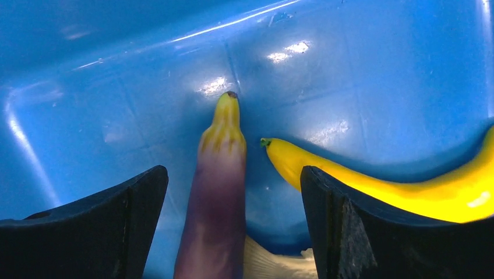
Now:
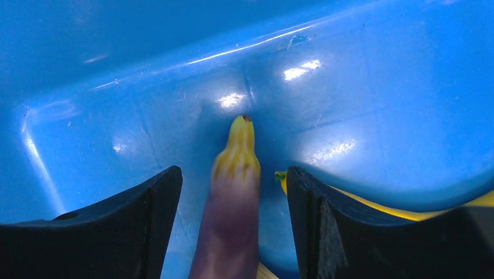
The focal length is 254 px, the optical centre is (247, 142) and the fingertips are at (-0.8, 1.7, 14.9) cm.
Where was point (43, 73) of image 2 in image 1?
[25, 52]
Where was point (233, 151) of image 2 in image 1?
[219, 126]
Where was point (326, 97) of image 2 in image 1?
[307, 73]
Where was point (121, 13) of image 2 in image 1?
out of view
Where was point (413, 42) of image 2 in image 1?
[391, 19]
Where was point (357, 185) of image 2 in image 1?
[340, 158]
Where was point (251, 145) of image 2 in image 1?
[236, 120]
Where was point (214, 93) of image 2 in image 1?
[199, 71]
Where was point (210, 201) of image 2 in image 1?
[197, 175]
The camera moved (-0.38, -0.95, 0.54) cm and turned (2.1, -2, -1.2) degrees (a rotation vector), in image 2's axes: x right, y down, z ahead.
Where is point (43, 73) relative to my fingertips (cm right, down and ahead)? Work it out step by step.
In image 1: (25, 52)
Lens distortion: small
Without the rotation = (25, 52) rotated by (-2.1, 2, 1.2) degrees = (44, 60)
Parallax in y = 60 - 73 = -13 px
Pixels from centre = 60 - 142 = -82 px
Depth = (focal length * move down - pixels from centre * move ahead) / parallax = (254 * (-0.95) - (-82) * 0.54) / (-13) = (-241.3 - (-44.28)) / (-13) = -197.02 / (-13) = 15.2 cm
Right of the camera: about -12.4 cm
Down from the camera: about -4.2 cm
From the fingertips = (right, down, depth) - fingertips = (-12.4, -4.2, 15.2) - (-0.8, 1.7, 14.9) = (-11.6, -5.9, 0.3) cm
Would the fingertips close on that exact spot? no
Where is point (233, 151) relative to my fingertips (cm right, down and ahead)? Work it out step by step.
In image 1: (219, 126)
Lens distortion: small
Without the rotation = (219, 126) rotated by (-2.1, 2, 1.2) degrees = (228, 135)
Parallax in y = 135 - 151 = -16 px
Pixels from centre = 135 - 142 = -7 px
Depth = (focal length * move down - pixels from centre * move ahead) / parallax = (254 * (-0.95) - (-7) * 0.54) / (-16) = (-241.3 - (-3.78)) / (-16) = -237.52 / (-16) = 14.8 cm
Right of the camera = (x - centre x) * depth / focal length = (233 - 247) * 14.8 / 254 = -0.8 cm
Down from the camera = (y - centre y) * depth / focal length = (151 - 142) * 14.8 / 254 = 0.5 cm
From the fingertips = (right, down, depth) - fingertips = (-0.8, 0.5, 14.8) - (-0.8, 1.7, 14.9) = (0.0, -1.2, -0.1) cm
Would the fingertips close on that exact spot? maybe
